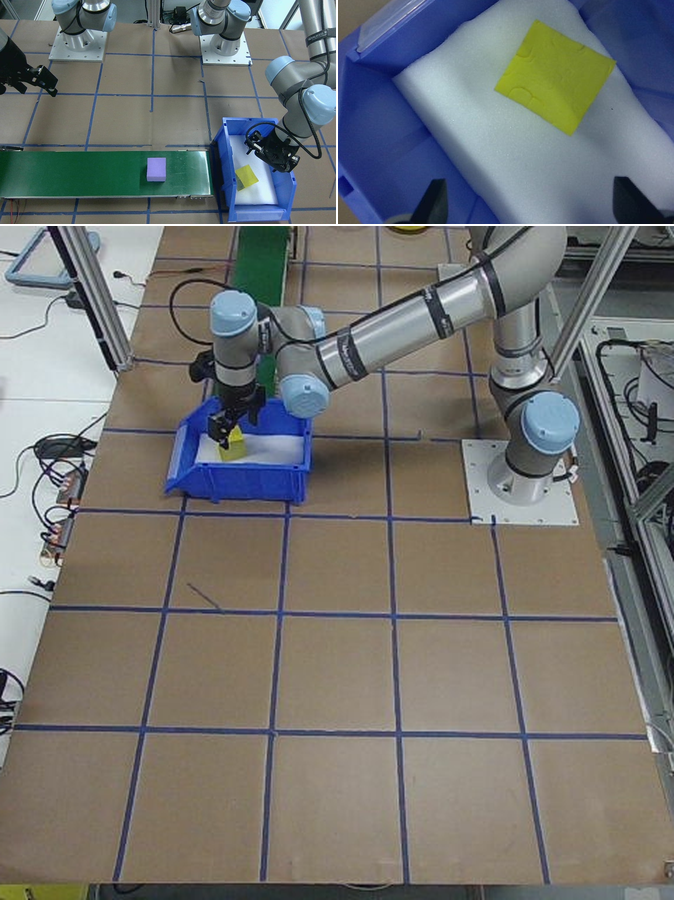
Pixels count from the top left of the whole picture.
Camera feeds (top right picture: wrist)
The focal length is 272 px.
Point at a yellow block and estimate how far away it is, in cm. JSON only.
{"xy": [555, 84], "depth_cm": 18.3}
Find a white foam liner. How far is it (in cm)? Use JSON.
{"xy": [510, 169], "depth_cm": 25.0}
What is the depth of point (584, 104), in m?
0.182
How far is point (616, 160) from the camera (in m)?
0.243
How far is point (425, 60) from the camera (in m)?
0.252
